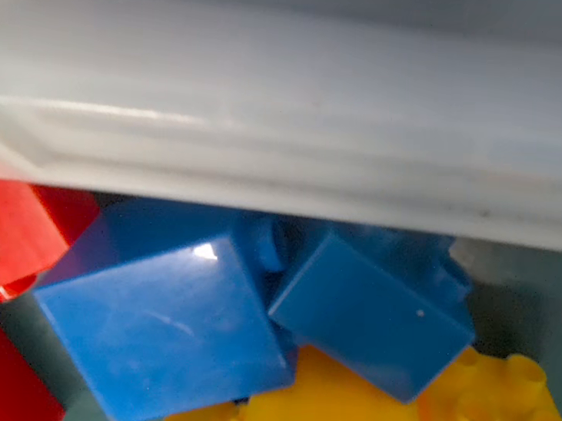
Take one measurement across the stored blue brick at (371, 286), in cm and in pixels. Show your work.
Real size ≈ 3.4 cm
Opposite edges: (301, 245), (469, 345)
Size in pixels = √((469 - 301)² + (345 - 245)²) = 196 px
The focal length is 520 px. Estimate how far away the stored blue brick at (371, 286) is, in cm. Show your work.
Depth = focal length × real size / size in pixels = 520 × 3.4 / 196 = 9.0 cm
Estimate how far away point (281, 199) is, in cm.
7.8
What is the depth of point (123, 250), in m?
0.092
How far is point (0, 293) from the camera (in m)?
0.115
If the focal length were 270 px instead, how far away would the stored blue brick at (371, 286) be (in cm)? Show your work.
Depth = focal length × real size / size in pixels = 270 × 3.4 / 196 = 4.7 cm
